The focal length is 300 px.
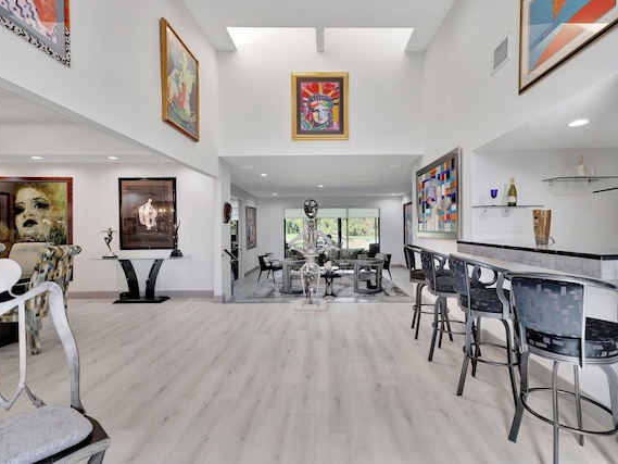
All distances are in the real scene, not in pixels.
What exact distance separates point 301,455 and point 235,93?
515cm

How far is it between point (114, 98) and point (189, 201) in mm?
3419

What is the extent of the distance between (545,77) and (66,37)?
343 centimetres

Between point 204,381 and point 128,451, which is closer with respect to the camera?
point 128,451

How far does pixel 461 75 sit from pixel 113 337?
534cm

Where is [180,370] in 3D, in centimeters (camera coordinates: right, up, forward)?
(-120, -130, 286)

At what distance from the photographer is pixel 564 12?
197 centimetres

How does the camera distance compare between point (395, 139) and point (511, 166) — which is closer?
point (511, 166)

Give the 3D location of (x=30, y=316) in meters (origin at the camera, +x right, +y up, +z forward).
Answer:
(-2.94, -0.90, 3.31)

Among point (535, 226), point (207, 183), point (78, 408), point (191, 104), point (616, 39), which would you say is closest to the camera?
point (78, 408)

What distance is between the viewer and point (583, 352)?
4.51 ft

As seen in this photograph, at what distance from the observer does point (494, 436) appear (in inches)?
71.7

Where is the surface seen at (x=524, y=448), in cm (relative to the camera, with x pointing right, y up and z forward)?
(128, -129, 171)

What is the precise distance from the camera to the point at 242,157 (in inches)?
205

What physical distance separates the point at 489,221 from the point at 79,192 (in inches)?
274

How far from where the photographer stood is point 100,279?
5921 millimetres

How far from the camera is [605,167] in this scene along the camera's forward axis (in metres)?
2.95

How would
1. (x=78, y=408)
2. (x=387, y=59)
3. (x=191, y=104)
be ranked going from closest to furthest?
1. (x=78, y=408)
2. (x=191, y=104)
3. (x=387, y=59)

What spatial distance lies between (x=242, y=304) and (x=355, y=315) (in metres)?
2.04

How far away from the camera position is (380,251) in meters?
10.8

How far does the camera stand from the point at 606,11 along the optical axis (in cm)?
165

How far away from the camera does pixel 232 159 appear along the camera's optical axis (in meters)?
5.31

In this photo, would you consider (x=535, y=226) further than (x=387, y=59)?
No
